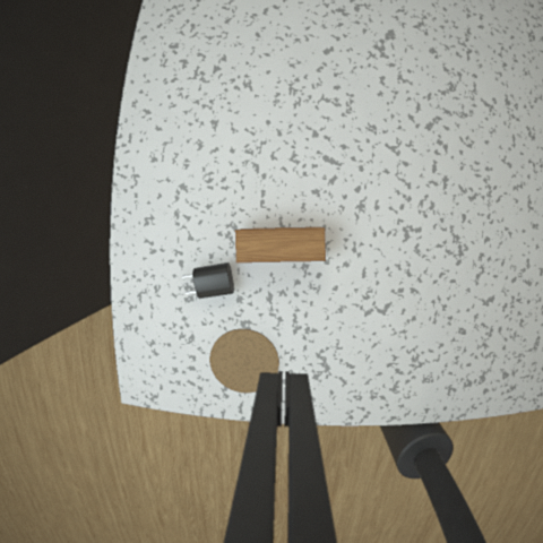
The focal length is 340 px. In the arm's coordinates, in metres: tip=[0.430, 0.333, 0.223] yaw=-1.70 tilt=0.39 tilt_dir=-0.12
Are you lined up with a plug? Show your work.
Plug: at (212, 281)
Where the gripper would land: (286, 272)
Gap right in the image ≈ -0.082 m
Gap up in the image ≈ -0.008 m
Image right, in the arm's axes = (cos(yaw), sin(yaw)) = (cos(-1.70), sin(-1.70)) = (-0.129, -0.992)
Image up, in the arm's axes = (-sin(yaw), cos(yaw)) = (0.992, -0.129)
Move = gap right * image right + gap up * image up = -0.082 * (-0.129, -0.992) + (-0.008) * (0.992, -0.129) = (0.003, 0.082) m
Target = tip + move = (0.430, 0.333) + (0.003, 0.082) = (0.433, 0.415) m
Distance to move = sqrt(0.003^2 + 0.082^2) = 0.082 m
Lined up (within 0.02 m)? 0.082 >= 0.02, so no
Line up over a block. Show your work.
Block: at (281, 244)
Where the gripper would land: (286, 272)
Gap right in the image ≈ -0.007 m
Gap up in the image ≈ 0.035 m
Image right, in the arm's axes = (cos(yaw), sin(yaw)) = (cos(-1.70), sin(-1.70)) = (-0.129, -0.992)
Image up, in the arm's axes = (-sin(yaw), cos(yaw)) = (0.992, -0.129)
Move = gap right * image right + gap up * image up = -0.007 * (-0.129, -0.992) + 0.035 * (0.992, -0.129) = (0.036, 0.002) m
Target = tip + move = (0.430, 0.333) + (0.036, 0.002) = (0.466, 0.335) m
Distance to move = sqrt(0.036^2 + 0.002^2) = 0.036 m
Already lined up (within 0.02 m)? 0.036 >= 0.02, so no
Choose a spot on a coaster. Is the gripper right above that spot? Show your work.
Coaster: at (242, 359)
Where the gripper would land: (286, 272)
Gap right in the image ≈ -0.052 m
Gap up in the image ≈ -0.108 m
Image right, in the arm's axes = (cos(yaw), sin(yaw)) = (cos(-1.70), sin(-1.70)) = (-0.129, -0.992)
Image up, in the arm's axes = (-sin(yaw), cos(yaw)) = (0.992, -0.129)
Move = gap right * image right + gap up * image up = -0.052 * (-0.129, -0.992) + (-0.108) * (0.992, -0.129) = (-0.100, 0.066) m
Target = tip + move = (0.430, 0.333) + (-0.100, 0.066) = (0.330, 0.399) m
Distance to move = sqrt((-0.100)^2 + 0.066^2) = 0.120 m
Lined up (within 0.02 m)? 0.120 >= 0.02, so no
